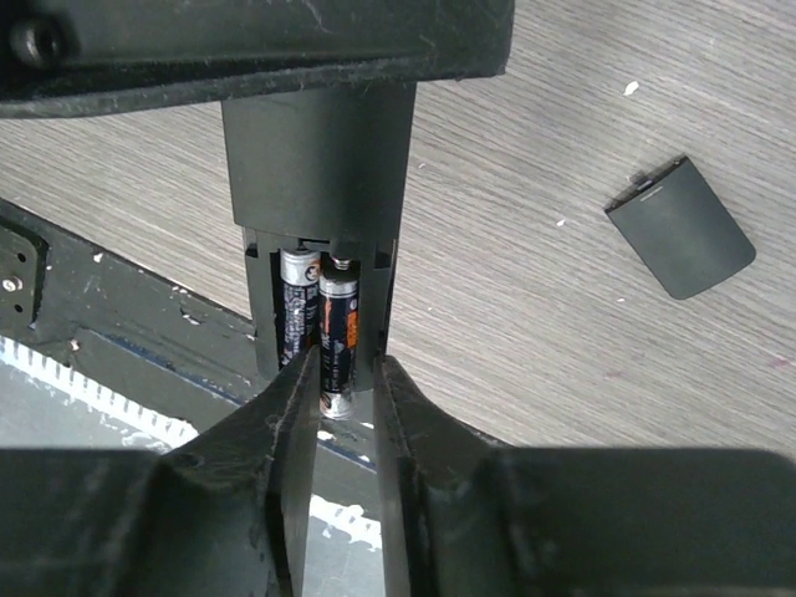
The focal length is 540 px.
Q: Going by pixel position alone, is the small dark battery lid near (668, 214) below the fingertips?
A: no
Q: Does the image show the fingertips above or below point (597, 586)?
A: above
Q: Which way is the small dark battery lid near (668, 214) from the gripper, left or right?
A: right
